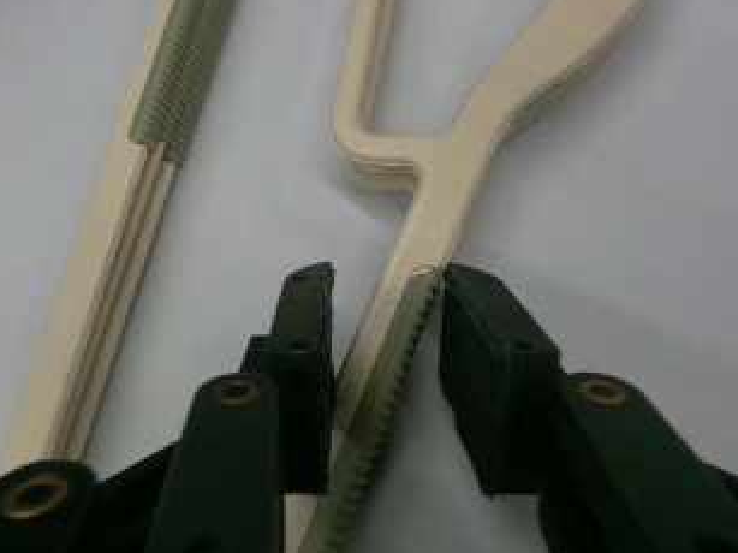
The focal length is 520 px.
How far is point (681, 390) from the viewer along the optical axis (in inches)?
3.99

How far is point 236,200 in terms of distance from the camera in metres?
0.135

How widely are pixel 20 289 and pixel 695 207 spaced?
0.551ft

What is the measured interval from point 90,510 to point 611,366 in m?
0.093

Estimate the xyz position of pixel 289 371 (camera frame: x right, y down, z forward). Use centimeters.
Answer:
(-1.1, 1.3, 7.2)

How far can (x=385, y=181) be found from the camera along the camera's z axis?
0.410ft

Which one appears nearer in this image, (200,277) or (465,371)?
(465,371)

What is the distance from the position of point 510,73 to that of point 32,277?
13.5 centimetres

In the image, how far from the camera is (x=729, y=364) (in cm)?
10.1

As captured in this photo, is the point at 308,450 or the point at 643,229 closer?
the point at 308,450

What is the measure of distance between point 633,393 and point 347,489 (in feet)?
0.180

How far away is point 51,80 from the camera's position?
163 millimetres

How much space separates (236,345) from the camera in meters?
0.122

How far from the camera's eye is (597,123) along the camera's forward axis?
122 mm

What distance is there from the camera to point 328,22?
0.147 metres

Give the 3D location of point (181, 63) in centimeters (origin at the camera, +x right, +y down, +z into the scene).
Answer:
(-5.2, -5.9, 14.1)

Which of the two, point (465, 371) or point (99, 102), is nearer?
point (465, 371)

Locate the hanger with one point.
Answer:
[412,260]
